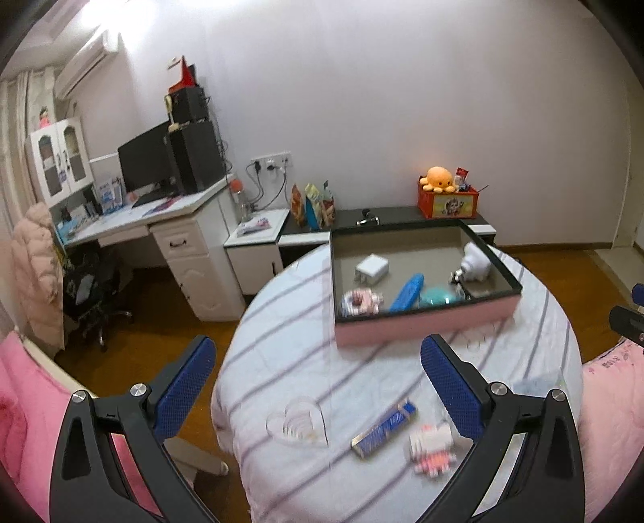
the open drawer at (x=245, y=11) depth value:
No open drawer in view.
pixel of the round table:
(x=289, y=354)
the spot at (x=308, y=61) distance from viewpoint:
101.3 cm.
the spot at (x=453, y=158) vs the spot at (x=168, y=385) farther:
The spot at (x=453, y=158).
